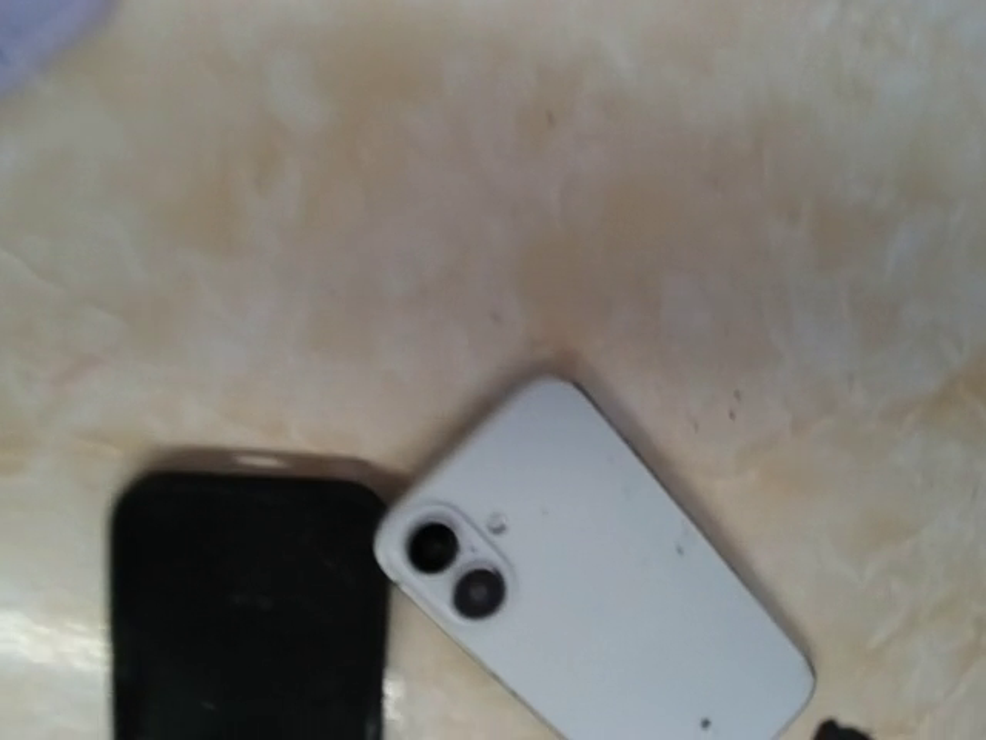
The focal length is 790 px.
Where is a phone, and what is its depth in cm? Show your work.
Location: (543, 546)
Endpoints: (509, 688), (692, 522)
Span in pixels = sqrt((692 - 509)^2 + (688 - 522)^2) = 247 px
True span: about 6.9 cm
Depth = focal length * true span / span in pixels = 790 * 6.9 / 247 = 22.1 cm
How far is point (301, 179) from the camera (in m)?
0.207
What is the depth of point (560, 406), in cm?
20.7
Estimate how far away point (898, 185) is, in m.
0.241
